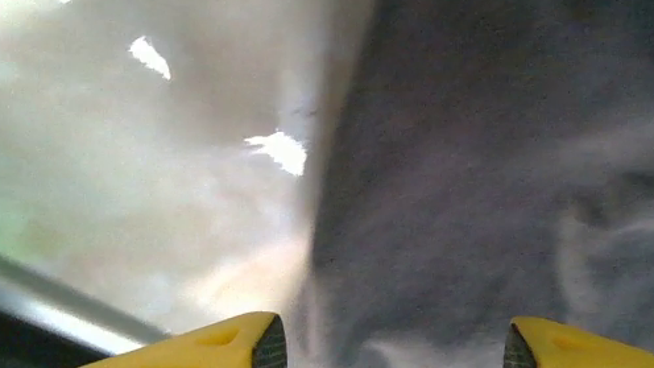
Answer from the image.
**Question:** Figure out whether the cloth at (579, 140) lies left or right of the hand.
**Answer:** Right, no doubt.

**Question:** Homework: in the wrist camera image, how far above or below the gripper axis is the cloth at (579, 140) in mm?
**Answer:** 15 mm up in the wrist view.

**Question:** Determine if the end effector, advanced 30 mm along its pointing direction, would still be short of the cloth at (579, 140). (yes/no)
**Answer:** Yes

